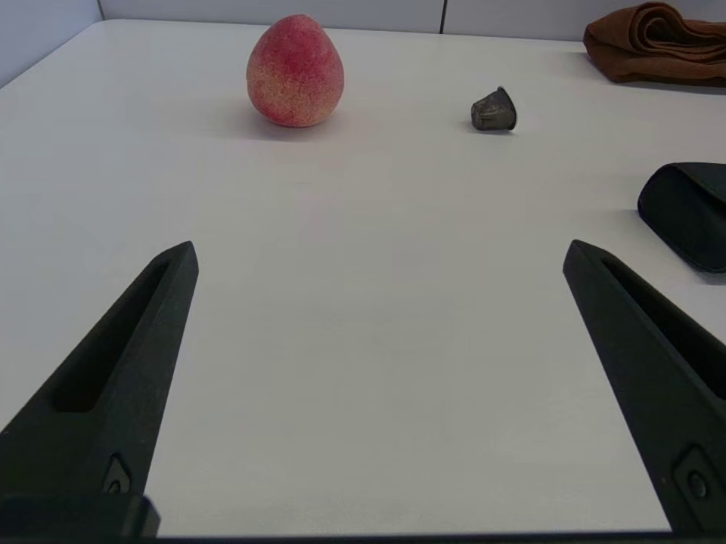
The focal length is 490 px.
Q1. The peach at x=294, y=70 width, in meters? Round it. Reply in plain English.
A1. Edge to edge, the peach at x=294, y=70 spans 0.07 meters.

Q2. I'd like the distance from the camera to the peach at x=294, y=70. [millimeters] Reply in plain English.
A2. In this image, the depth of the peach at x=294, y=70 is roughly 344 millimeters.

